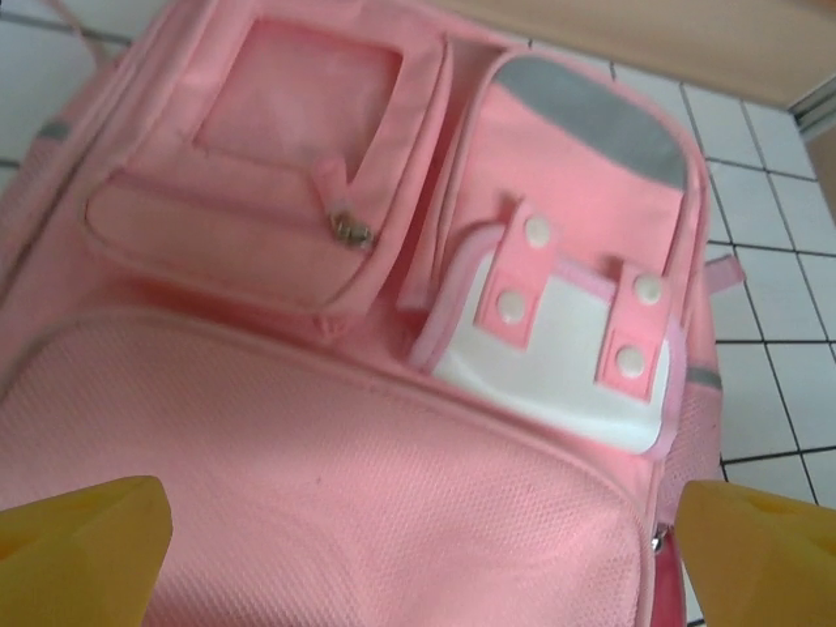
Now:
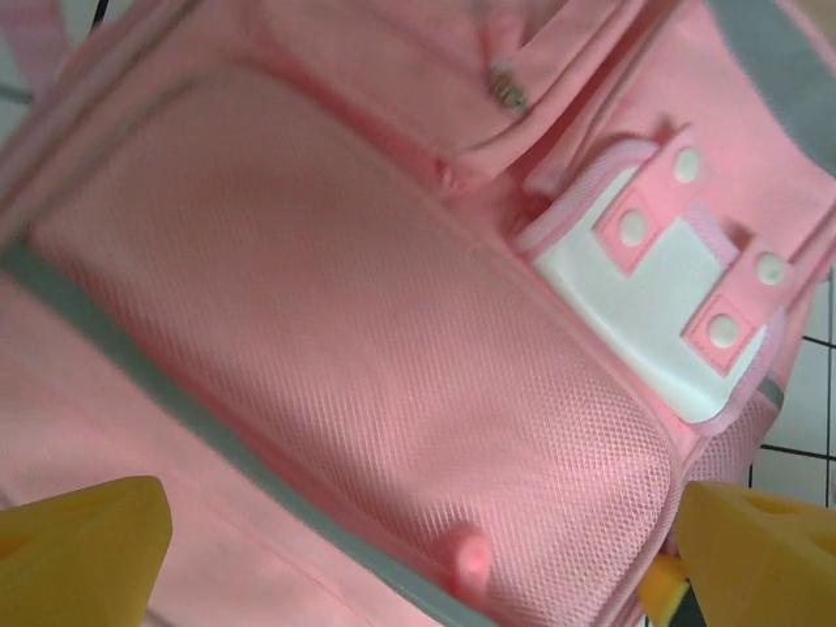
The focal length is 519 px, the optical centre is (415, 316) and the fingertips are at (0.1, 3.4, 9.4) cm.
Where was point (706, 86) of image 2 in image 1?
[528, 155]
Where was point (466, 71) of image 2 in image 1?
[306, 225]
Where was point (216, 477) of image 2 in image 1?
out of view
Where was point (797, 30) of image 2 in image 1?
[583, 78]
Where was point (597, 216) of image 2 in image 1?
[474, 309]
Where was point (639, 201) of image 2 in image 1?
[507, 280]
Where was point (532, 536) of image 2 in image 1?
out of view
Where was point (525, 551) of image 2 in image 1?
out of view
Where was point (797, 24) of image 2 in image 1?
[581, 72]
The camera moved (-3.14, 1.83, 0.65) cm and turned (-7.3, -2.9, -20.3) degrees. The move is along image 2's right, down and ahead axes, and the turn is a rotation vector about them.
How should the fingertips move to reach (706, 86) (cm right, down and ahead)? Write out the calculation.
Match in image 1: (528, 155)
Lens distortion: small
With the camera's turn undone = (528, 155) rotated by (7.3, 2.9, 20.3) degrees = (625, 136)
Shift in x = 625 - 706 = -81 px
Pixels from centre = 625 - 415 = 210 px
Depth = (focal length · move right - pixels from centre · move ahead) / shift = (519 · (-3.14) - 210 · 0.65) / (-81) = (-1629.66 - 136.5) / (-81) = -1766.16 / (-81) = 21.8 cm
Right of the camera ≈ 12.3 cm
Down from the camera ≈ -9.8 cm
From the fingertips = (right, down, depth) - fingertips = (12.3, -9.8, 21.8) - (0.1, 3.4, 9.4) = (12.2, -13.2, 12.4) cm
Between the fingers? no
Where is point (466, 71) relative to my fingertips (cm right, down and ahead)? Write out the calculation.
Match in image 1: (306, 225)
Lens distortion: small
With the camera's turn undone = (306, 225) rotated by (7.3, 2.9, 20.3) degrees = (380, 128)
Shift in x = 380 - 466 = -86 px
Pixels from centre = 380 - 415 = -35 px
Depth = (focal length · move right - pixels from centre · move ahead) / shift = (519 · (-3.14) - (-35) · 0.65) / (-86) = (-1629.66 - (-22.75)) / (-86) = -1606.91 / (-86) = 18.7 cm
Right of the camera = (x - centre x) · depth / focal length = (466 - 415) · 18.7 / 519 = 1.8 cm
Down from the camera = (y - centre y) · depth / focal length = (71 - 316) · 18.7 / 519 = -8.8 cm
From the fingertips = (right, down, depth) - fingertips = (1.8, -8.8, 18.7) - (0.1, 3.4, 9.4) = (1.7, -12.2, 9.3) cm
Between the fingers? no
